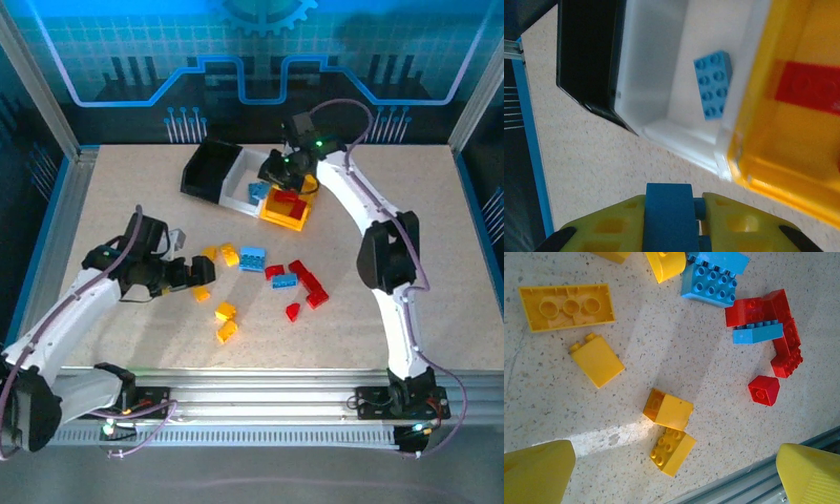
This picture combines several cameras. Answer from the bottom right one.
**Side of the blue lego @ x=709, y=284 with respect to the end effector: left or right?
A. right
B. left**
A

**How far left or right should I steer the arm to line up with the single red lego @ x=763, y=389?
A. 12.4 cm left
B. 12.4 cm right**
B

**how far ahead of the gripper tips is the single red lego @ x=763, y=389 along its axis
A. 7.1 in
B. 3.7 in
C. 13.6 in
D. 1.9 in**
A

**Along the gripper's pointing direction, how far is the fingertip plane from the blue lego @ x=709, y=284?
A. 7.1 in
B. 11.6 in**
A

